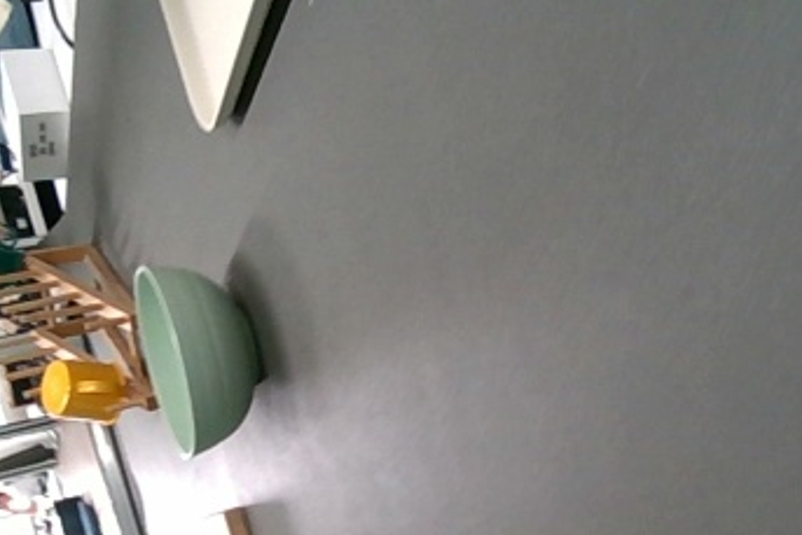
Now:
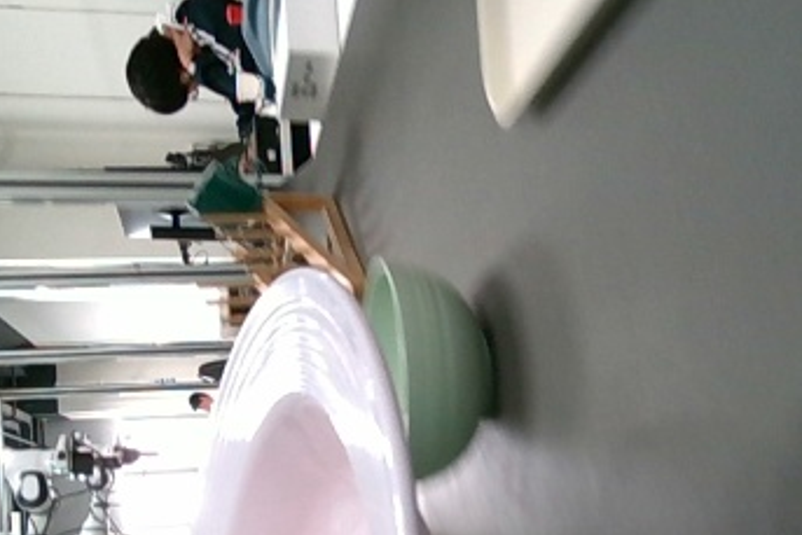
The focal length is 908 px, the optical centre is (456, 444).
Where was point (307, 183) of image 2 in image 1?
[64, 236]
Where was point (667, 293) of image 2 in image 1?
[348, 223]
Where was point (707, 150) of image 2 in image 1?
[346, 115]
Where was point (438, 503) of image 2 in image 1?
[238, 467]
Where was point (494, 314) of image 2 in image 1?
[243, 290]
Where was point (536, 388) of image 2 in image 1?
[288, 342]
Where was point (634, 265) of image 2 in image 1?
[325, 211]
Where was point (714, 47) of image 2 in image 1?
[334, 43]
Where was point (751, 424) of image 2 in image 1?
[413, 292]
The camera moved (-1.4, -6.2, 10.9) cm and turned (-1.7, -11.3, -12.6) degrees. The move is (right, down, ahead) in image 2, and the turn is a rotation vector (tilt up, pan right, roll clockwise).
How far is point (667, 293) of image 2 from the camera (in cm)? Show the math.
Match in image 1: (348, 223)
Lens distortion: small
With the camera's turn undone = (348, 223) rotated by (1.7, 11.3, 12.6) degrees = (580, 195)
Shift in y = 195 - 293 = -98 px
Pixels from centre = 195 - 444 = -249 px
Depth = (focal length * move down - pixels from centre * move ahead) / shift = (908 * (-6.2) - (-249) * 10.9) / (-98) = (-5629.6 - (-2714.1)) / (-98) = -2915.5 / (-98) = 29.8 cm
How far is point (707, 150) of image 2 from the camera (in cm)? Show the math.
Match in image 1: (346, 115)
Lens distortion: small
With the camera's turn undone = (346, 115) rotated by (1.7, 11.3, 12.6) degrees = (603, 87)
Shift in x = 603 - 707 = -104 px
Pixels from centre = 603 - 456 = 147 px
Depth = (focal length * move right - pixels from centre * move ahead) / shift = (908 * (-1.4) - 147 * 10.9) / (-104) = (-1271.2 - 1602.3) / (-104) = -2873.5 / (-104) = 27.6 cm
